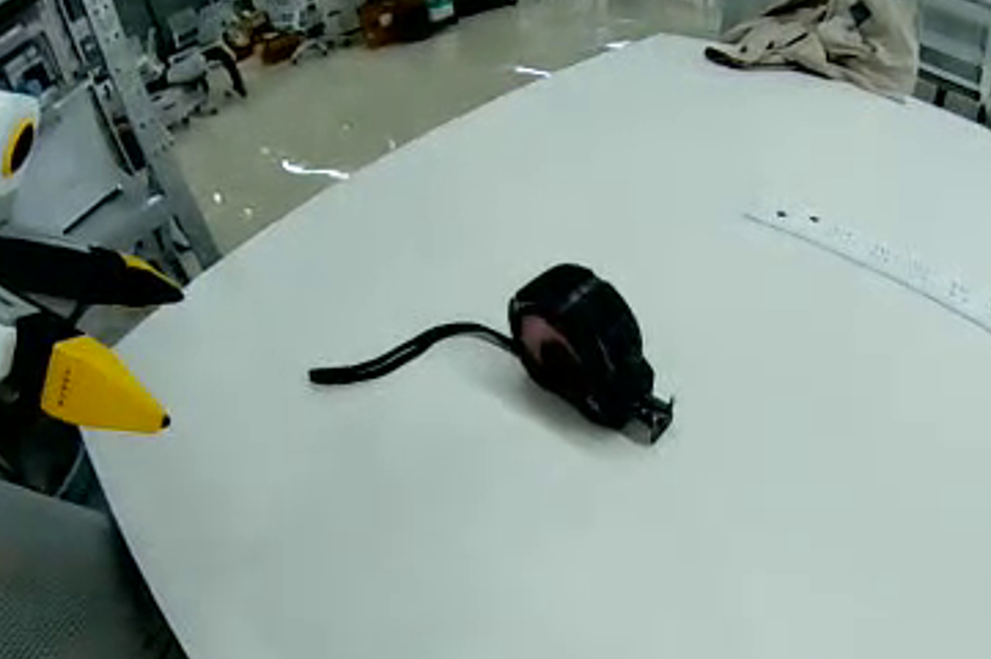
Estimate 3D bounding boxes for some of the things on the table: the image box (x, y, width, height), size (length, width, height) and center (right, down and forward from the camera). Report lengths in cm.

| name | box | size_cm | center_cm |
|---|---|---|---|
| black tape measure | [307, 264, 366, 178] | [22.3, 5.8, 8.4] | [-0.4, 1.8, 36.2] |

